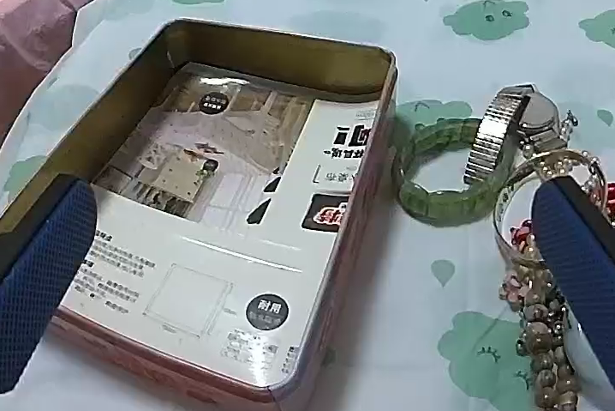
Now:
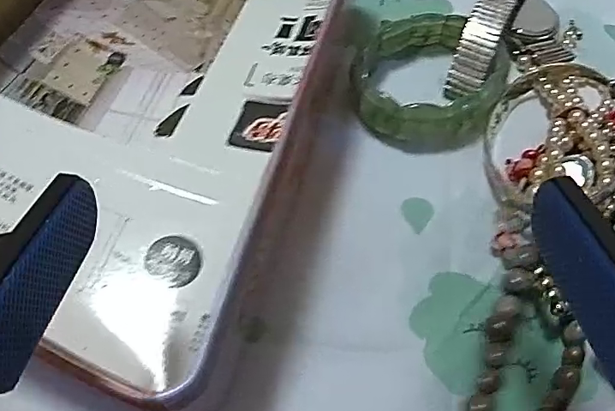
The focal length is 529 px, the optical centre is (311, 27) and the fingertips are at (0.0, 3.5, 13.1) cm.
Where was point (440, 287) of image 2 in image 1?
[460, 322]
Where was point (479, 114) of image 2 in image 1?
[489, 195]
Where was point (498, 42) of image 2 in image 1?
[505, 137]
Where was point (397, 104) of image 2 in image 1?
[427, 192]
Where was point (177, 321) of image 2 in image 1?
[272, 352]
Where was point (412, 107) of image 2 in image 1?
[438, 194]
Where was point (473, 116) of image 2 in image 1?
[484, 197]
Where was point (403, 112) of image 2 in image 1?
[431, 198]
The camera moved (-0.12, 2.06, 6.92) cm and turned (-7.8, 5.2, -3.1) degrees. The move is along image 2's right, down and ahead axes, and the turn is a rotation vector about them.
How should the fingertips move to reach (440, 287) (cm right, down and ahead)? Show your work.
Match in image 1: (460, 322)
Lens distortion: too large to triangulate
Estimated depth ≈ 15.1 cm
Right of the camera ≈ 4.1 cm
Down from the camera ≈ 8.3 cm
From the fingertips = (right, down, depth) - fingertips = (4.1, 8.3, 15.1) - (0.0, 3.5, 13.1) = (4.1, 4.8, 2.0) cm
Would the fingertips close on that exact spot? no
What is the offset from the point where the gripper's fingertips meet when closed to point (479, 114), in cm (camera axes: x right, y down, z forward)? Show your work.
Match in image 1: (489, 195)
Lens distortion: too large to triangulate
Estimated depth ≈ 19.6 cm
Right of the camera ≈ 6.5 cm
Down from the camera ≈ 3.4 cm
From the fingertips = (right, down, depth) - fingertips = (6.5, 3.4, 19.6) - (0.0, 3.5, 13.1) = (6.5, -0.1, 6.5) cm
Would the fingertips close on that exact spot? no
